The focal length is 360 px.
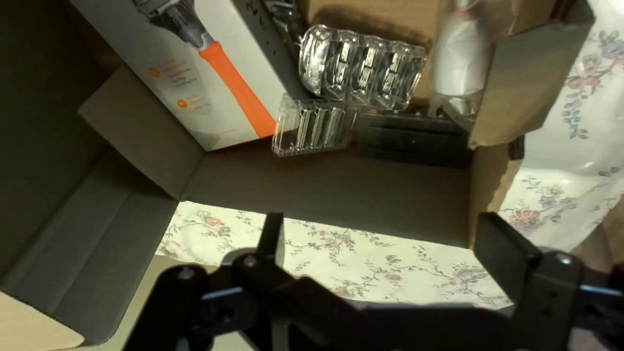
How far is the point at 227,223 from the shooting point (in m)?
0.532

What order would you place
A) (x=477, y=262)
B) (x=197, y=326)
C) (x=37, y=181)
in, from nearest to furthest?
(x=197, y=326) < (x=37, y=181) < (x=477, y=262)

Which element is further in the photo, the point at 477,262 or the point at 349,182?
the point at 477,262

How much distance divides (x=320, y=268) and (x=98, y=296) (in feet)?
1.197

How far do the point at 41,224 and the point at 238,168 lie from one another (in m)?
0.151

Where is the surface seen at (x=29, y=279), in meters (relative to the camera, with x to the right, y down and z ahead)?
(-0.193, 0.069, 0.244)

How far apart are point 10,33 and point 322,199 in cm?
24.7

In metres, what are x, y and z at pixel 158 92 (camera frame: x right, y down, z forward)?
(-0.131, -0.071, 0.300)

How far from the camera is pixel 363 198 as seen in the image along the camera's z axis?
29.3 cm

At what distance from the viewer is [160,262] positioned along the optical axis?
0.720 meters

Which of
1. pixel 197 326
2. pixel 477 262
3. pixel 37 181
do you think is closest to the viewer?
pixel 197 326

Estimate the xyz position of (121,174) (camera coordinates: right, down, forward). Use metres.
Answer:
(-0.174, -0.003, 0.323)

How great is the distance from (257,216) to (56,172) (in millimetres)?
252

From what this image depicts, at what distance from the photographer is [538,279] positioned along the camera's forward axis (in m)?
0.098

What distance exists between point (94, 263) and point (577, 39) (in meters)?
0.318

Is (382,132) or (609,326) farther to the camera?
(382,132)

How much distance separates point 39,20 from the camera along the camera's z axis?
268 millimetres

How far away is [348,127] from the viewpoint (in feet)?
1.038

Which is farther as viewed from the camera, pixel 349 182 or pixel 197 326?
pixel 349 182

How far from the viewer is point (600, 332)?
0.114 m

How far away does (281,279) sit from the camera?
0.101m

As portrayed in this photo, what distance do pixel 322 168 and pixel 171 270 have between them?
0.710ft

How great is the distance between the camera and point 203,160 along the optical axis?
0.327 meters
